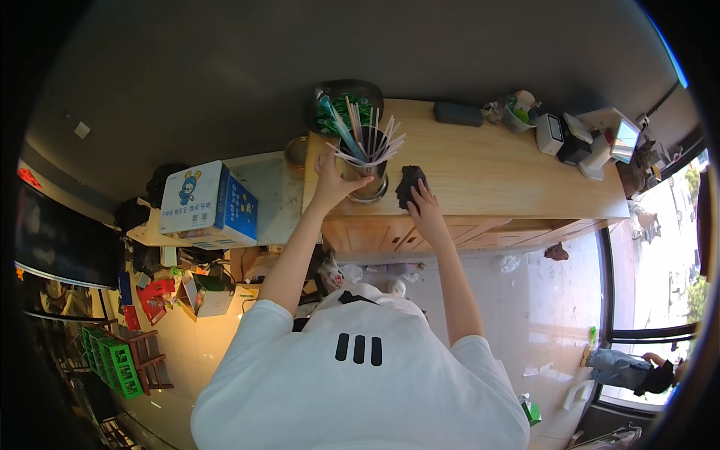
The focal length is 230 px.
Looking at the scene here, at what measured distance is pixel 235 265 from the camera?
1.25 meters

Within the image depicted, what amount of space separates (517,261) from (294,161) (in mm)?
1753

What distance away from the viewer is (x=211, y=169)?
564mm

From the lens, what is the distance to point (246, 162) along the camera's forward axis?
0.90 metres

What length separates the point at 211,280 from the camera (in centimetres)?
138.3

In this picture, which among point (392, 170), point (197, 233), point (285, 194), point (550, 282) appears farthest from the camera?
point (550, 282)

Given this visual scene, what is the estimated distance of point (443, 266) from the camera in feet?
1.43

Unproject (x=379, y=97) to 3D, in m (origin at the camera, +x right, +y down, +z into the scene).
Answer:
(0.042, -0.358, 0.578)

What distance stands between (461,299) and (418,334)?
148 millimetres

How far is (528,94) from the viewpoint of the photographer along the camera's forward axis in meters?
0.55

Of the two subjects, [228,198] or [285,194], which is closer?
[228,198]

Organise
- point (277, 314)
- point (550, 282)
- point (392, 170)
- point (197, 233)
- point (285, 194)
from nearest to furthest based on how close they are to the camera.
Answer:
point (277, 314) → point (392, 170) → point (285, 194) → point (197, 233) → point (550, 282)

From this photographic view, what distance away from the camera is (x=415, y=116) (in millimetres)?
647

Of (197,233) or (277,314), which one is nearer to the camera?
(277,314)

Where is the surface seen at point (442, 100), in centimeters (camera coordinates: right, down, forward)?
(23.8, -37.7, 59.9)

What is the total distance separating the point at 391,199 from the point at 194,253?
1.53 meters

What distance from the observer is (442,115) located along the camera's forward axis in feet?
2.06

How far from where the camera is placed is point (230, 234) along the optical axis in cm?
63.6

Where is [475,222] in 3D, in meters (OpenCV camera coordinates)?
(0.340, -0.005, 0.650)

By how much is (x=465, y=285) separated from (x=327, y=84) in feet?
2.00

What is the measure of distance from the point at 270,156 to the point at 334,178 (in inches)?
24.39

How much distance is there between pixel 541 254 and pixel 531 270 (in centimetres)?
21.0
